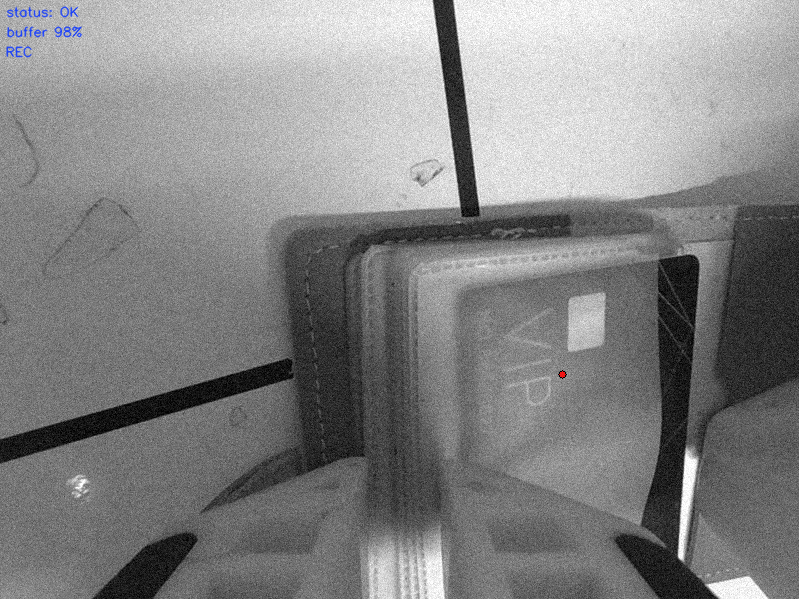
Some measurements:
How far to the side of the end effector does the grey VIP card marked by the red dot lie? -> From here, 31 millimetres right.
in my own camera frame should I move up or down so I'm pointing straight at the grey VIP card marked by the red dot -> The answer is up.
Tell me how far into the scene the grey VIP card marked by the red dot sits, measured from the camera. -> Looks like 97 millimetres.
